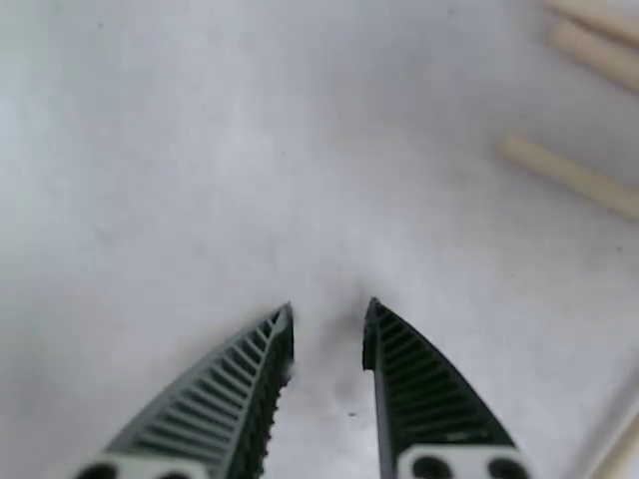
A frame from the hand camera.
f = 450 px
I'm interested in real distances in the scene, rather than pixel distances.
(1) Distance between the spot at pixel (x=611, y=33) and the spot at pixel (x=95, y=278) please
Solution: Roughly 6.3 inches in a straight line.
(2) distance from camera to the spot at pixel (x=74, y=117)?
Solution: That's 5.4 inches.
(3) For this image, determine the depth of the spot at pixel (x=611, y=33).
Solution: The camera is 4.5 inches from the spot at pixel (x=611, y=33).
